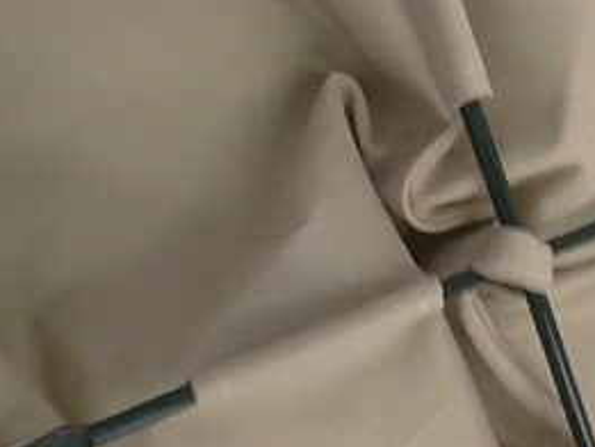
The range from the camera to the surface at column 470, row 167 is 10.0 inches.
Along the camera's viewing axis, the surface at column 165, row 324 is 10.7 inches out.
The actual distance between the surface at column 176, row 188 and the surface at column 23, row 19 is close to 2.6 inches.
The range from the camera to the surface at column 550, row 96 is 10.0 inches.
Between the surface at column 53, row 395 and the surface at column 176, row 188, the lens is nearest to the surface at column 53, row 395.
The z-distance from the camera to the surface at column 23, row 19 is 11.3 inches.
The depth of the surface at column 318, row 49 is 12.0 inches.
